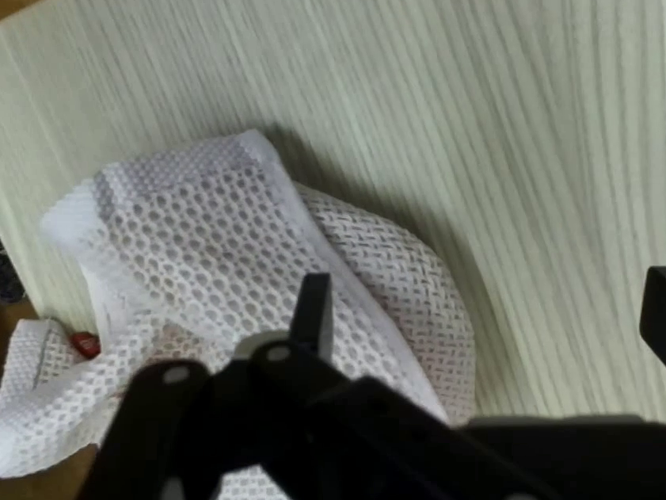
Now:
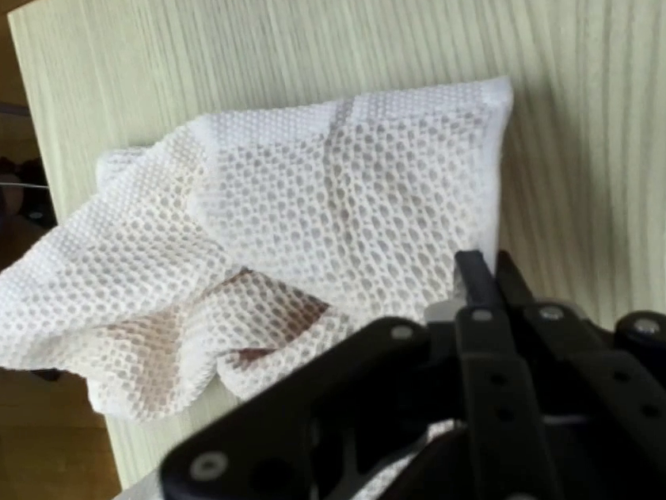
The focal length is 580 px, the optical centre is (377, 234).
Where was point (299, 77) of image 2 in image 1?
[277, 107]
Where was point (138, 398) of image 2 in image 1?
hidden
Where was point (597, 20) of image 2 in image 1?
[584, 24]
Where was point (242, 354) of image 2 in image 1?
hidden
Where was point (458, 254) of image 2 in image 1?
moved
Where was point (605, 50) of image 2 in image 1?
[595, 53]
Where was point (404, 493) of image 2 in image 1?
on the gripper
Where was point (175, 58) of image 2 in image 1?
[132, 99]
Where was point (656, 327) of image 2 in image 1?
on the gripper
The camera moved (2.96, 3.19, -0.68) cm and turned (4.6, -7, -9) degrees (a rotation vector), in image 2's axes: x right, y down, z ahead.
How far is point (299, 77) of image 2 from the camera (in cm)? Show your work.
Match in image 1: (277, 107)
Lens distortion: small
With the camera's turn undone = (277, 107) rotated by (-4.6, 7, 9) degrees = (366, 148)
Shift in y = 148 − 77 = 71 px
Pixels from centre = 148 − 234 = -86 px
Depth = (focal length × move down − pixels from centre × move ahead) / shift = (580 × 3.19 − (-86) × (-0.68)) / 71 = (1850.2 − 58.48) / 71 = 1791.72 / 71 = 25.2 cm
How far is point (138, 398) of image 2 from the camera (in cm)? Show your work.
Match in image 1: hidden, so can't triangulate
Depth ≈ 24.5 cm
